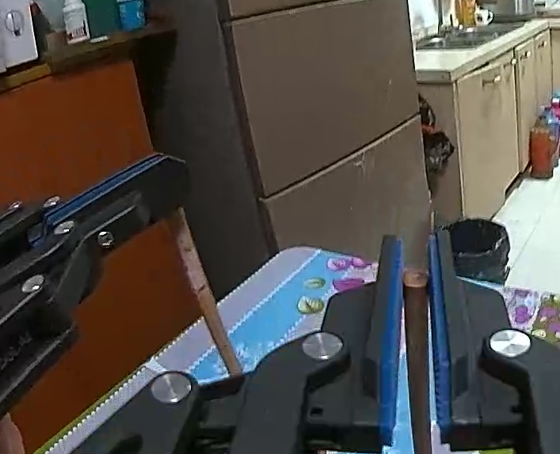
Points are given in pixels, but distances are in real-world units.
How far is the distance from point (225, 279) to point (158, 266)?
0.20 m

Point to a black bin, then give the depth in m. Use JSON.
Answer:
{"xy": [478, 245], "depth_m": 1.619}

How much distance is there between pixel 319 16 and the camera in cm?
92.5

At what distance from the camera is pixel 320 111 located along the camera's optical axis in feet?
3.27

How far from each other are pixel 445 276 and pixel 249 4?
829 mm

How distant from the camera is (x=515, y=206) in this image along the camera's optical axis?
215.7 centimetres

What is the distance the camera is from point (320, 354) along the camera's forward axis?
0.08 meters

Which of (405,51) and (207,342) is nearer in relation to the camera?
(207,342)

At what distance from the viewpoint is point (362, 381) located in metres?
0.08

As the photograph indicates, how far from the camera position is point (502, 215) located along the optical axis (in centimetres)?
210.6

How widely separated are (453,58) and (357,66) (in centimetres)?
88.2

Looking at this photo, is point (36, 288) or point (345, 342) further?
point (36, 288)

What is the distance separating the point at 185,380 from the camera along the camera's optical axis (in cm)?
8.1

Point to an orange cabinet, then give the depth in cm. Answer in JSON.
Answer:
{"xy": [18, 166], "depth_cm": 83.2}

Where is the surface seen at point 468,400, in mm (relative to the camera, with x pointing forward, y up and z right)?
(71, -29, 28)

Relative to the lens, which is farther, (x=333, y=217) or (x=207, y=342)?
(x=333, y=217)

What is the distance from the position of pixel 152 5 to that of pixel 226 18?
0.996 ft

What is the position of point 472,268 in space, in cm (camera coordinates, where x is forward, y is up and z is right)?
(148.8, -14.7, 61.2)

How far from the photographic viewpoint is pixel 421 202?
1346 mm
